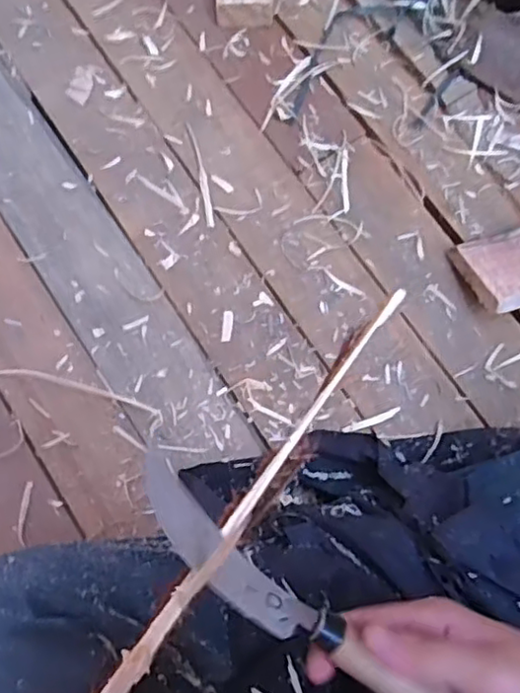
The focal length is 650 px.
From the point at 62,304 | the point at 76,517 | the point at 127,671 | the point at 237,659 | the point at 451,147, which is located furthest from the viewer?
the point at 451,147

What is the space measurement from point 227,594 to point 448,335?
1.365 ft

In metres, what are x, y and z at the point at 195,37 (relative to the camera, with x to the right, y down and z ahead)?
(-0.071, -0.329, 0.726)

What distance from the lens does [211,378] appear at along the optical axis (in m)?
0.608

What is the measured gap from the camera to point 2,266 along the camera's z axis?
25.29 inches

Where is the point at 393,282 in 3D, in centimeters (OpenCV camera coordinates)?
(12.6, -5.9, 64.7)

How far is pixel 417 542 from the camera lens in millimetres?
424

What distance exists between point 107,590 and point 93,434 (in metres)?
0.266

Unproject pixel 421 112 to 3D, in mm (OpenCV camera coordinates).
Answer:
(161, -235, 702)

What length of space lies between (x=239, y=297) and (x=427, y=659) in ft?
1.357

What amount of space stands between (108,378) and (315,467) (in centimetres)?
21.1

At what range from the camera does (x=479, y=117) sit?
0.699 meters

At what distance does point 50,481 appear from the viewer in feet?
1.887

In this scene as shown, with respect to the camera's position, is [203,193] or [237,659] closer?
[237,659]

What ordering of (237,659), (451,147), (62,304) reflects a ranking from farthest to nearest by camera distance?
1. (451,147)
2. (62,304)
3. (237,659)

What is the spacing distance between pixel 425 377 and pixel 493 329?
0.082 meters

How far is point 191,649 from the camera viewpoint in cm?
34.2

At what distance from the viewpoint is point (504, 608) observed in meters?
0.382

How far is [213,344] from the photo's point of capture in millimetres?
622

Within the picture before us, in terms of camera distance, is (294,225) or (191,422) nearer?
(191,422)

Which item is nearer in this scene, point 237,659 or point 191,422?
point 237,659

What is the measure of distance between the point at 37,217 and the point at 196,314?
19.3cm

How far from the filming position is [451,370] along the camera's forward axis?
62.2 centimetres
